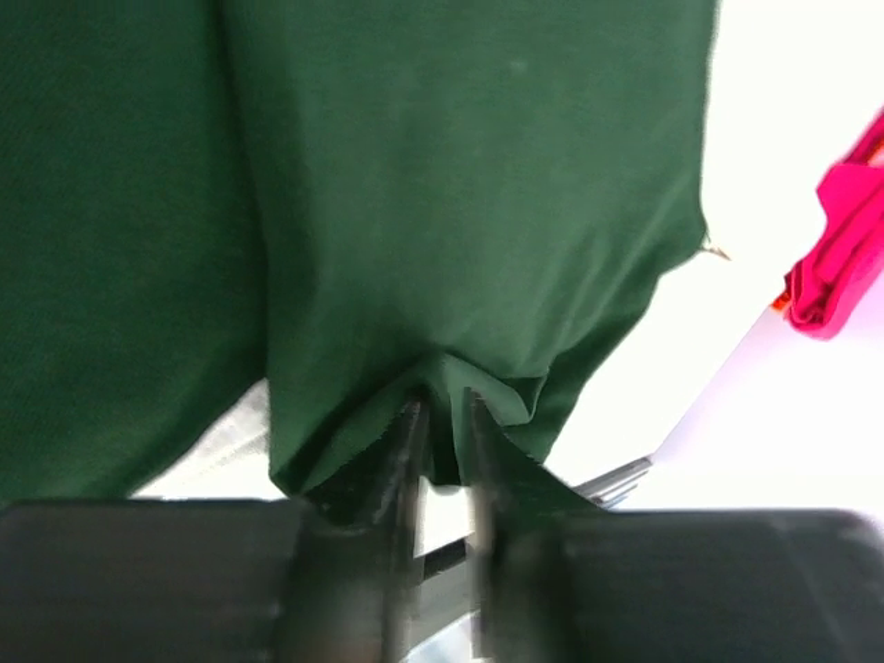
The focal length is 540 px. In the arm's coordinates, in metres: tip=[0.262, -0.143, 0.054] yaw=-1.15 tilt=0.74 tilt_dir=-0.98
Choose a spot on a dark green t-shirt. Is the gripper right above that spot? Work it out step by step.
Dark green t-shirt: at (351, 200)
Spot straight below the gripper: (392, 356)
Gap right in the picture ≈ -0.004 m
Gap up in the picture ≈ 0.052 m
Picture right, in the arm's axes = (cos(yaw), sin(yaw)) = (cos(-1.15), sin(-1.15)) = (0.408, -0.913)
Picture up, in the arm's axes = (-sin(yaw), cos(yaw)) = (0.913, 0.408)
Move = gap right × picture right + gap up × picture up = -0.004 × (0.408, -0.913) + 0.052 × (0.913, 0.408) = (0.046, 0.025) m
Goal = tip + move = (0.262, -0.143) + (0.046, 0.025) = (0.308, -0.118) m
Distance to move = √(0.046² + 0.025²) = 0.052 m
Lined up (within 0.02 m)? 0.052 ≥ 0.02, so no
